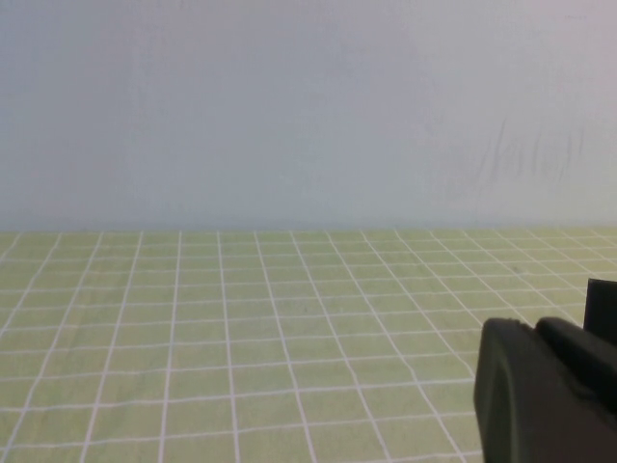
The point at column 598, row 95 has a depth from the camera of 82 cm.
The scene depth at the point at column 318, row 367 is 50 cm.
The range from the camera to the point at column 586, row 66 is 80 cm.
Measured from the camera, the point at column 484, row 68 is 78 cm away.
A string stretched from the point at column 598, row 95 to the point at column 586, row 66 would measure 5 cm.
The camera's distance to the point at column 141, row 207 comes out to 78 cm.
